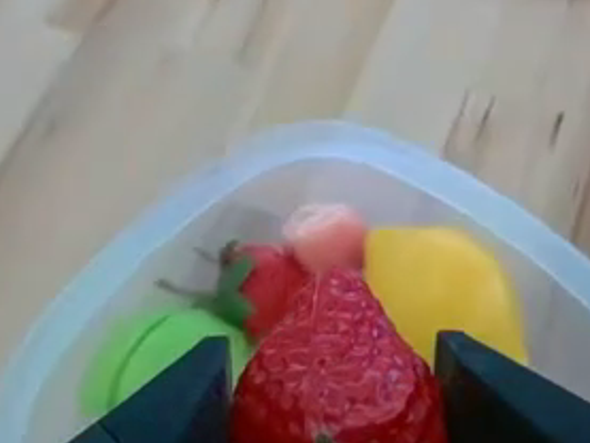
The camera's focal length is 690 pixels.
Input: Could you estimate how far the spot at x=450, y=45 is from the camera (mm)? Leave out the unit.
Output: 296
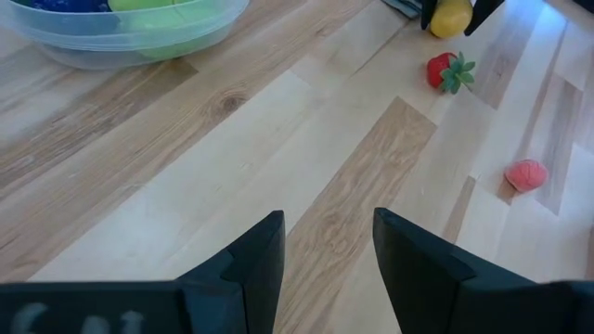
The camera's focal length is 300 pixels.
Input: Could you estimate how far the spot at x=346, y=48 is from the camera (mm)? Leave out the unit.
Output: 289
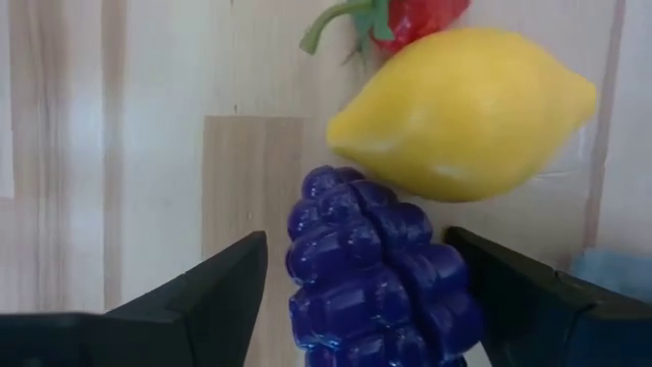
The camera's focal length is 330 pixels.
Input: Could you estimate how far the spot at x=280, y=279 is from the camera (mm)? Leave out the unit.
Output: 115
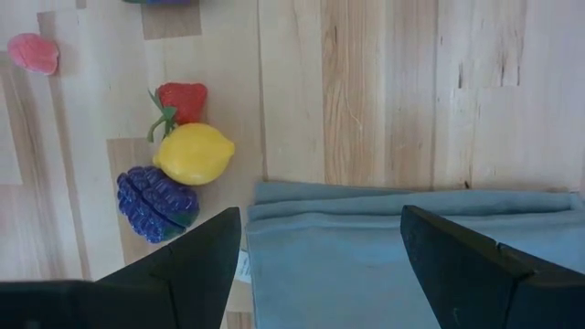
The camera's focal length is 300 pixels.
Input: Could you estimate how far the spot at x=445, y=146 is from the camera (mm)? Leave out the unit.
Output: 209
